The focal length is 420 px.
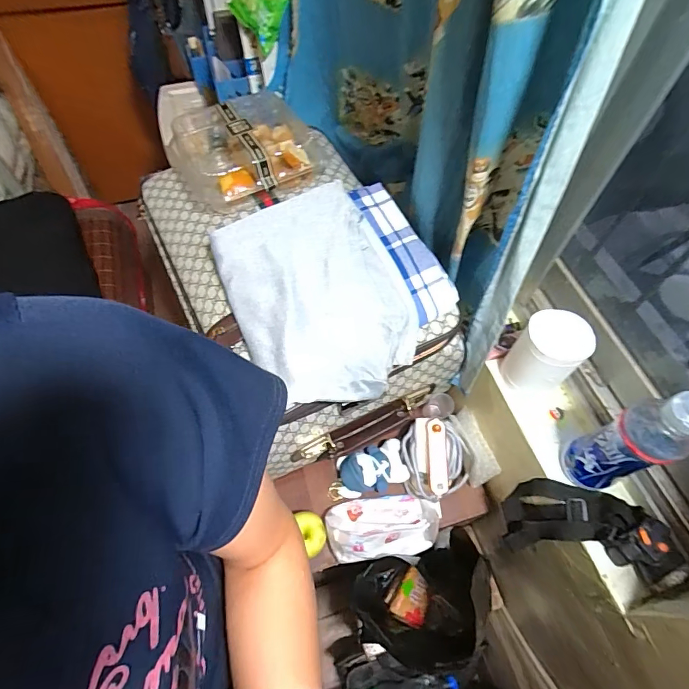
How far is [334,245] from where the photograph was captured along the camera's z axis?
0.619 metres

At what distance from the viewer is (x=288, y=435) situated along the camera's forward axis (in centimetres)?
64.7

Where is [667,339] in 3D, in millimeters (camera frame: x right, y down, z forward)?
(518, -8, 678)

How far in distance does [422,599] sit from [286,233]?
0.697 meters

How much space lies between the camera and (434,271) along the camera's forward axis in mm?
627

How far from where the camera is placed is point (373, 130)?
91.2cm

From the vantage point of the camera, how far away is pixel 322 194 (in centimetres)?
64.3

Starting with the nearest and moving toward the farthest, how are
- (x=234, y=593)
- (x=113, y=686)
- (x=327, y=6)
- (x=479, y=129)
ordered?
(x=113, y=686) → (x=234, y=593) → (x=479, y=129) → (x=327, y=6)

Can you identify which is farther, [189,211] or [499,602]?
[499,602]

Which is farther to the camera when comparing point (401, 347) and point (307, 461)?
point (307, 461)

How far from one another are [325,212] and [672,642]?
2.182 ft

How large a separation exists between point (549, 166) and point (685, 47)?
13.4 centimetres

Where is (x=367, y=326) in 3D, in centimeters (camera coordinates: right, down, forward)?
(3.2, -2.5, 58.0)

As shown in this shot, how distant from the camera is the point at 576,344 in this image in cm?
55.0

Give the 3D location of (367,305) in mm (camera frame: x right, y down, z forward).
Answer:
(32, -54, 589)

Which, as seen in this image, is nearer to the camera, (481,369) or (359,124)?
(481,369)

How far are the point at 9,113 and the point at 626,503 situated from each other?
212.1 centimetres

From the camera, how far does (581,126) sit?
1.300ft

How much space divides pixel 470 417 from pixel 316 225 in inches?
16.59

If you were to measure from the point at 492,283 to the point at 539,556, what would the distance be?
1.413ft

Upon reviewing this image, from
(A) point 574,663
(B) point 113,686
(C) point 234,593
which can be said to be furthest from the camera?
(A) point 574,663

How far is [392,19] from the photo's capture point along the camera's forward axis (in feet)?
2.244

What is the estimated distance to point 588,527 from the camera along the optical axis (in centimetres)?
53.4
